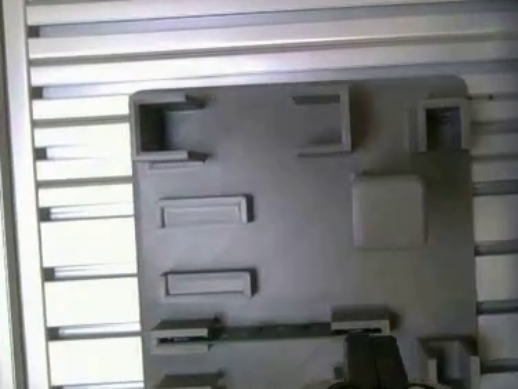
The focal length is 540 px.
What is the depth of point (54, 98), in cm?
35.7
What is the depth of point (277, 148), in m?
0.346
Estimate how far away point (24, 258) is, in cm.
35.7
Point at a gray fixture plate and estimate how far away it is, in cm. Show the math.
Pixel: (277, 164)
Edges: (138, 250), (473, 236)
Span in the image = √((473 - 138)² + (250 - 236)²) = 335 px
Actual span ≈ 21.6 cm
Distance from the camera = focal length × actual span / span in the image = 540 × 21.6 / 335 = 34.8 cm
